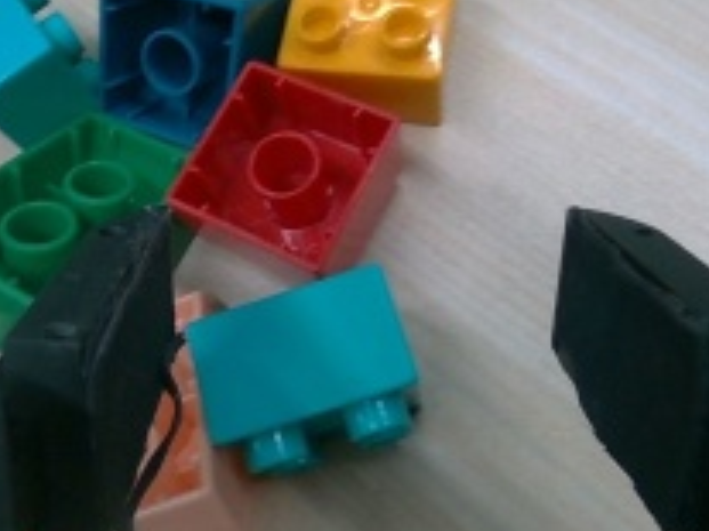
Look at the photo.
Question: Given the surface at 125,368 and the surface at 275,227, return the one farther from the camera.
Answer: the surface at 275,227

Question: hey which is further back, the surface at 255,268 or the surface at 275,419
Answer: the surface at 255,268

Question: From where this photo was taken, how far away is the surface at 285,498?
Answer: ~0.135 metres

